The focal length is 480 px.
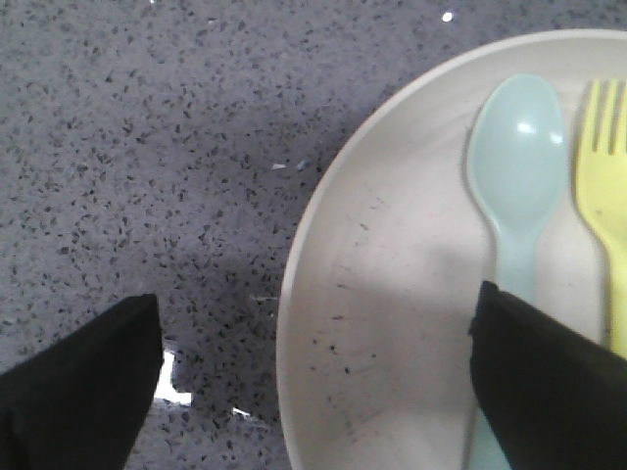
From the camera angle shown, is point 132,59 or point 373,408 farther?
point 132,59

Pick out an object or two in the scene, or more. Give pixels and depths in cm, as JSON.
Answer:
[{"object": "yellow fork", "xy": [605, 175], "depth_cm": 16.7}, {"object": "pale blue-green spoon", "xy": [513, 166], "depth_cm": 16.5}, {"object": "plate", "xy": [392, 293], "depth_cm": 16.8}]

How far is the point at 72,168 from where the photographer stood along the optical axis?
6.89 inches

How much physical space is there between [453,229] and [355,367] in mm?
59

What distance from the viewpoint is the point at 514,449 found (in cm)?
8.8

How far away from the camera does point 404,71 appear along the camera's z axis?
182mm

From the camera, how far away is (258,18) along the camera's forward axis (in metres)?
0.18

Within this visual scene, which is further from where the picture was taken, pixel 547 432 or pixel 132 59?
pixel 132 59

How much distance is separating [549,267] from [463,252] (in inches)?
1.17

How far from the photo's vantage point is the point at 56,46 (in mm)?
183

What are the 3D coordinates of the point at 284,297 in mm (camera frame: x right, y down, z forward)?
(-9, 24, 140)

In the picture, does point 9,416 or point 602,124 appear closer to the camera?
point 9,416

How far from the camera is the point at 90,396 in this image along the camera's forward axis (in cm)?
7.8

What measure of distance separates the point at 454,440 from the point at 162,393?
98mm

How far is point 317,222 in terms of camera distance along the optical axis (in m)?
0.15

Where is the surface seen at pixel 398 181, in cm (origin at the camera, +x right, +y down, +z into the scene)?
(2.9, -1.1, 16.6)

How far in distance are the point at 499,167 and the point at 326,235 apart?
64mm

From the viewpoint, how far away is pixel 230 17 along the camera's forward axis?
0.18 m
